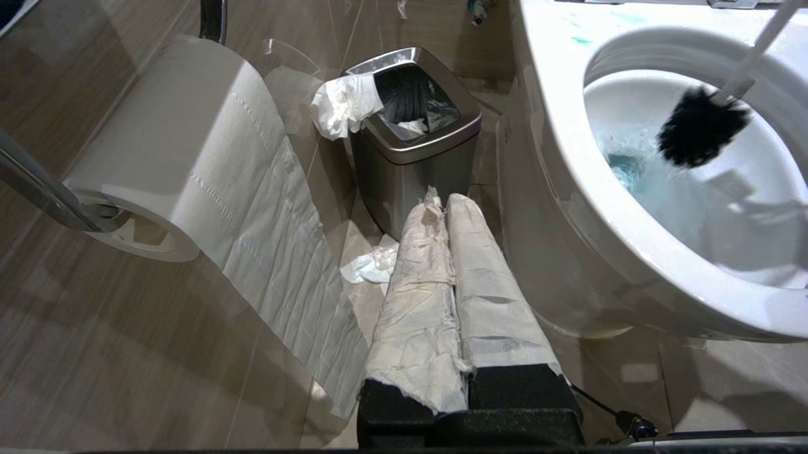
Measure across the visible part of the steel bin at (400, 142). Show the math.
Physical size ≈ 21.8 cm
Opposite edges: (352, 148), (479, 133)
Size in the image = sqrt((479 - 352)^2 + (148 - 133)^2) = 128 px
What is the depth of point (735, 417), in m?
0.73
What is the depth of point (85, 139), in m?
0.25
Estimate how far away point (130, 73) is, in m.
0.27
